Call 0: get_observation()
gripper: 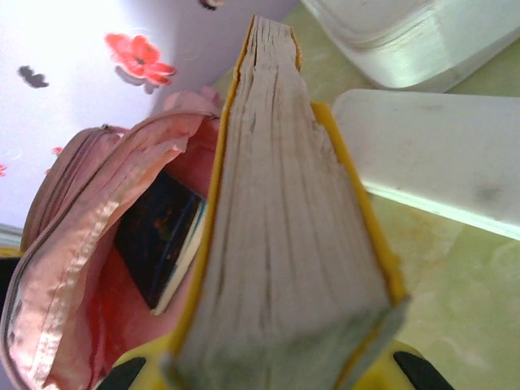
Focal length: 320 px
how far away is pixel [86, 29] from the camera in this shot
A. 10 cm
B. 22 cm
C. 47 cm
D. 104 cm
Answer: C
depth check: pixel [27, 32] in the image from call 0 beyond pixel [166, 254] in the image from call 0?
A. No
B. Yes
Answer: B
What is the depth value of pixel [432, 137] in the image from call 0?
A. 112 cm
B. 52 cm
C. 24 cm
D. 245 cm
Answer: C
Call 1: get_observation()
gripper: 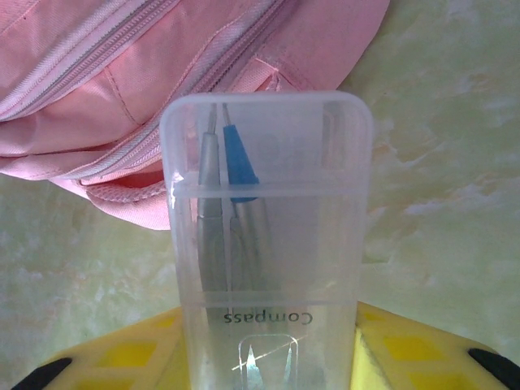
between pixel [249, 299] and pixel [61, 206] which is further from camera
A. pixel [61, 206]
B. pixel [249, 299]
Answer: A
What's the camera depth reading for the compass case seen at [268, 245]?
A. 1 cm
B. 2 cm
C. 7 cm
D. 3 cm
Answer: C
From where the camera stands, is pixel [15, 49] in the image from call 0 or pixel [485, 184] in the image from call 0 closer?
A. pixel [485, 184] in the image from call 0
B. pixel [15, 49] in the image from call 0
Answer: A
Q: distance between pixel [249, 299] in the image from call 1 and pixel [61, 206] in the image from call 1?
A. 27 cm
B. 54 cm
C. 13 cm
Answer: A
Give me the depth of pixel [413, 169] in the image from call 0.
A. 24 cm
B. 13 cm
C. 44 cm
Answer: A
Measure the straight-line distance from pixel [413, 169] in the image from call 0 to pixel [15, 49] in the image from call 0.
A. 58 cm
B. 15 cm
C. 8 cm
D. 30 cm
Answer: A
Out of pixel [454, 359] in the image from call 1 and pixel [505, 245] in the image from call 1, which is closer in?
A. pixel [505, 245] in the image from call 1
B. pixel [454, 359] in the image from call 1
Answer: B
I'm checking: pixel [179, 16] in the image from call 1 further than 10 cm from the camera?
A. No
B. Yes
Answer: B
